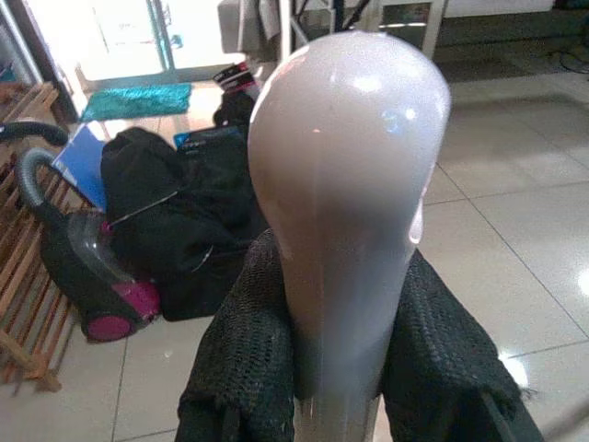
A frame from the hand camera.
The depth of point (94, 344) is 34.3 inches.
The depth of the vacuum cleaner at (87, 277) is 30.1 inches.
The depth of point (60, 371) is 32.5 inches.
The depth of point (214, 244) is 30.4 inches.
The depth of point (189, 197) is 31.3 inches.
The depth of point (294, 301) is 2.5 inches.
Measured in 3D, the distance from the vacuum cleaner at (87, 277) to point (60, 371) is 9.6 inches.
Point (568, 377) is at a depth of 31.4 inches.
